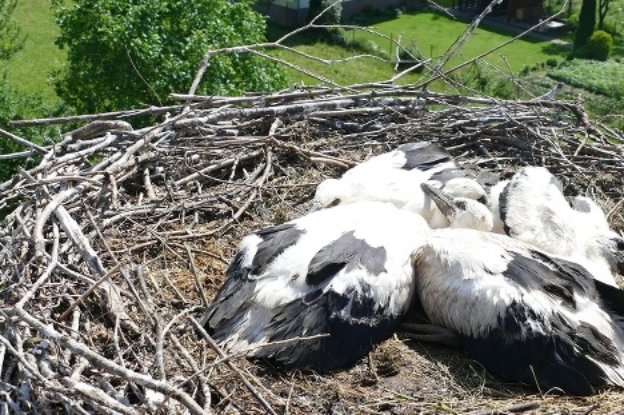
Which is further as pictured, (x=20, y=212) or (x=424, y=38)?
(x=424, y=38)

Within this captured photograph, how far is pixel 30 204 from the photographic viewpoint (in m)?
5.18

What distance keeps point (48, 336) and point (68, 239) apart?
3.42ft

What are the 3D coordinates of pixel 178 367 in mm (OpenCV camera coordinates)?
(-640, 773, 4277)

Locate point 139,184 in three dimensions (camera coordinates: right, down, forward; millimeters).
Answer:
(-1128, -151, 5852)

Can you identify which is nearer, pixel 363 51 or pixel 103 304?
pixel 103 304

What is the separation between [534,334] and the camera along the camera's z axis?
417cm

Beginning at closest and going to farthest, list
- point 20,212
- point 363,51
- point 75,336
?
point 75,336, point 20,212, point 363,51

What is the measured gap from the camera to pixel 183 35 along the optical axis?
1212 centimetres

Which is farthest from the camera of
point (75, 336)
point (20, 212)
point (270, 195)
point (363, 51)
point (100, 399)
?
point (363, 51)

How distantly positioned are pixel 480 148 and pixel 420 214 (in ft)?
5.67

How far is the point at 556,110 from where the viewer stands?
22.1ft

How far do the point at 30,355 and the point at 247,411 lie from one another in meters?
0.97

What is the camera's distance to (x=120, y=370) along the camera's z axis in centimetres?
340

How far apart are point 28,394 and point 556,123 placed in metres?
4.48

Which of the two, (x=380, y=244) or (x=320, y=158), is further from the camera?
(x=320, y=158)

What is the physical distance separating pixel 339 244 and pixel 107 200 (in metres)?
1.60

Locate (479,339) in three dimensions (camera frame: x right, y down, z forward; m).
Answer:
(0.85, 0.67, 4.34)

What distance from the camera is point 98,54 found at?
39.3 ft

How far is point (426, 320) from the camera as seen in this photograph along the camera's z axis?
4868mm

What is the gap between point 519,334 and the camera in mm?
4195

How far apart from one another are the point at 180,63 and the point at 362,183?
269 inches

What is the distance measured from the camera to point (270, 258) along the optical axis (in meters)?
4.67
